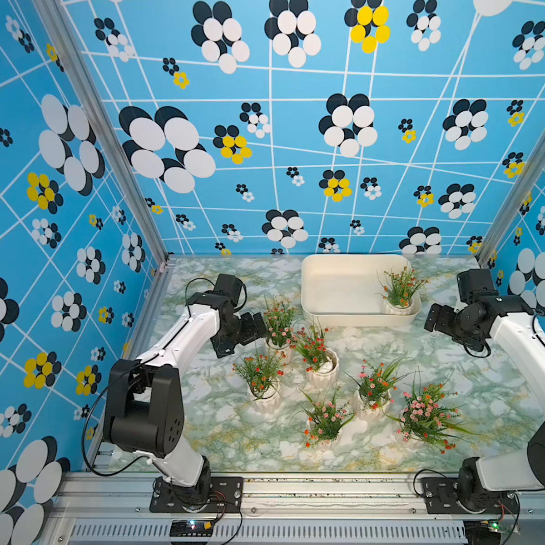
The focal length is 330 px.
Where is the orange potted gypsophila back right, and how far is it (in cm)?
(401, 286), 99.7 cm
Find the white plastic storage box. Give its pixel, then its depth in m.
(340, 291), 1.118 m
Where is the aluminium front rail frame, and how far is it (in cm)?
(278, 508), 74.5 cm
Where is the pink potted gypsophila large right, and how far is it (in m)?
(427, 416), 0.716 m
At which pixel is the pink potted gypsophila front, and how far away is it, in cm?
(326, 418), 73.6 cm
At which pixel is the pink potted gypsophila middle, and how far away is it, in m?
(373, 397), 0.785 m
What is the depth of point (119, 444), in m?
0.468
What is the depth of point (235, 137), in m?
0.934
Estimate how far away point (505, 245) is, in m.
1.139
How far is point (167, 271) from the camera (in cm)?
121.2
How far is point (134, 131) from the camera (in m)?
0.913
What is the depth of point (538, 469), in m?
0.465
